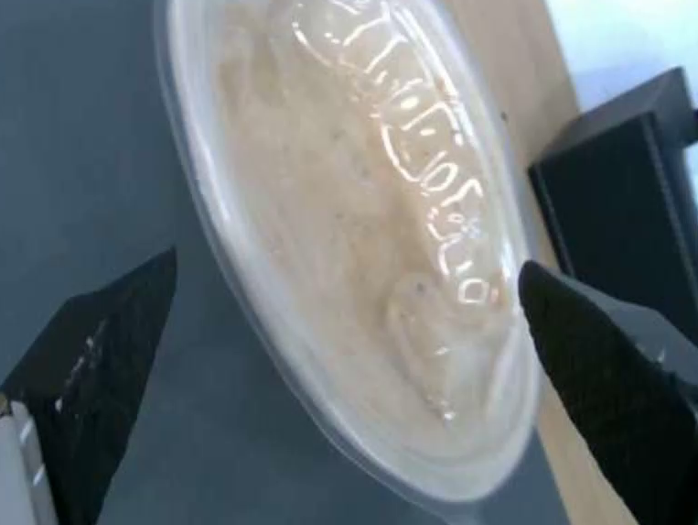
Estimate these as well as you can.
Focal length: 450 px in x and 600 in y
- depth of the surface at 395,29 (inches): 9
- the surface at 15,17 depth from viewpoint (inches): 6
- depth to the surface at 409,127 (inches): 9
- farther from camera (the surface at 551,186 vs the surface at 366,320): surface at 551,186
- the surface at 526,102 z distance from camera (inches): 17
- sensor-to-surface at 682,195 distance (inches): 14
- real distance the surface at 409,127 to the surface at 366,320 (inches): 3
